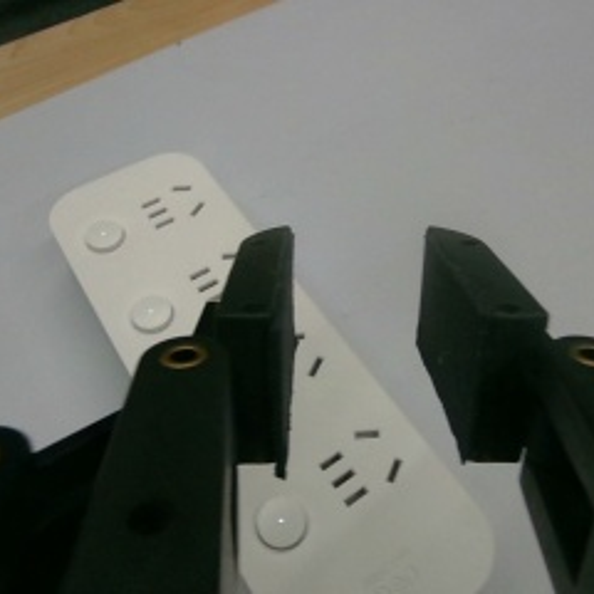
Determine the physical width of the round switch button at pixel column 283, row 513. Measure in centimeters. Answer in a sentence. The physical width of the round switch button at pixel column 283, row 513 comes out to 1.5cm.
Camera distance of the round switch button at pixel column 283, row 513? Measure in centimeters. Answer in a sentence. Looking through the camera, the round switch button at pixel column 283, row 513 is about 15.4cm away.
